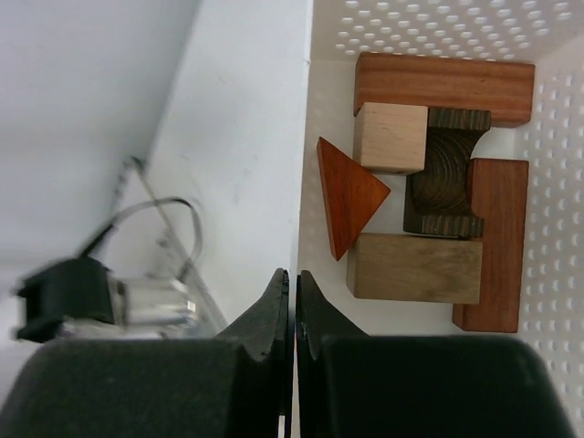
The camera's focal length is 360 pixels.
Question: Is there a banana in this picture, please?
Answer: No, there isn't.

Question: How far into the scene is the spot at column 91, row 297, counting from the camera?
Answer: 34 centimetres

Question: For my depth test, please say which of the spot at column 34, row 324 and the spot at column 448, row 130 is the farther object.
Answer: The spot at column 34, row 324

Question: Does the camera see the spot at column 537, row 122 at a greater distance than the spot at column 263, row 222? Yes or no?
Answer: No

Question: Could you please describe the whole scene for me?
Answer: A white container with perforated sides holds several wooden blocks in reddish-brown, light tan and dark brown, including a triangle and a piece with a curved cut-out. Dark gripper fingers reach in from the bottom of the view, over the container's edge. To the left, outside the container, there is a blurry dark and silvery object with a cable on a pale surface.

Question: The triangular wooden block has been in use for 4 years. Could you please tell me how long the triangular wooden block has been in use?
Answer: 4 years.

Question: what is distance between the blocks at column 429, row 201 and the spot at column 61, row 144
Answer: 64 centimetres

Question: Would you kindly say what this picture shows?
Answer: It shows a close view past dark gripper fingers of assorted wooden blocks lying in a white container with perforated walls.

